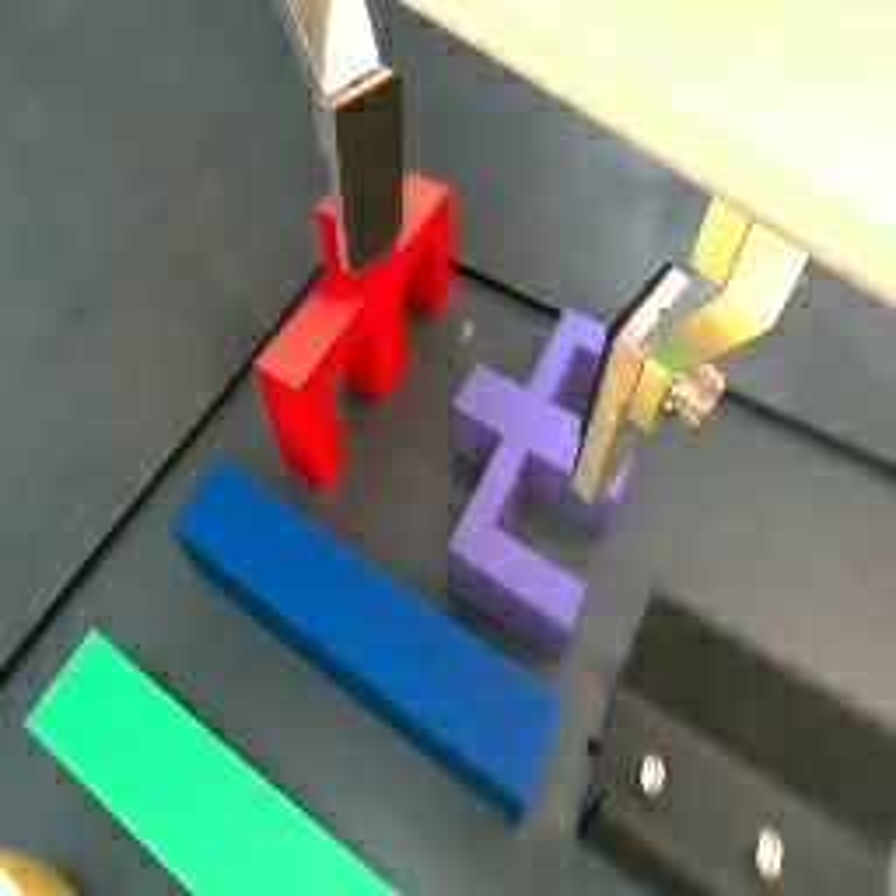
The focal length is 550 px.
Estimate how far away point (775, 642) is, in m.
0.284
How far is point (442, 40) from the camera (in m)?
0.402
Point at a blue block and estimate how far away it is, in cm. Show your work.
Location: (467, 708)
Endpoints: (194, 498), (539, 761)
Apparent span = sqrt((539 - 194)^2 + (761 - 498)^2) = 434 px
Physical span: about 19.3 cm
Depth = focal length * physical span / apparent span = 550 * 19.3 / 434 = 24.5 cm
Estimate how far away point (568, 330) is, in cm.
34.7
